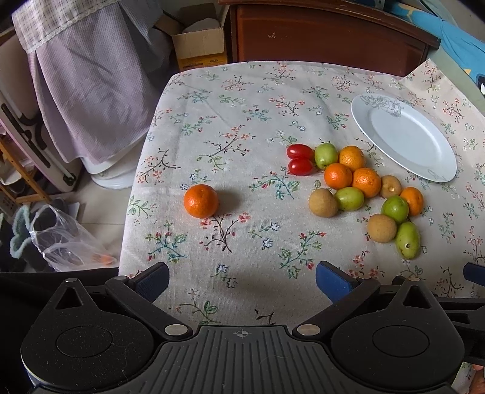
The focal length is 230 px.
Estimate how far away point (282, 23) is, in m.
0.306
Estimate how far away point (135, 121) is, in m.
0.498
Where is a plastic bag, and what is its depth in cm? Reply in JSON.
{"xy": [60, 245], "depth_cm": 33.5}
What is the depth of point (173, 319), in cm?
6.6
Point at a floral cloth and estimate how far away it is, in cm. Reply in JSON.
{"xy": [230, 127], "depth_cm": 28.6}
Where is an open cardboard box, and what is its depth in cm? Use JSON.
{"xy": [200, 45], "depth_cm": 43.4}
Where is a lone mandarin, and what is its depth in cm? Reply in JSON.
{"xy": [200, 200], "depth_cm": 19.5}
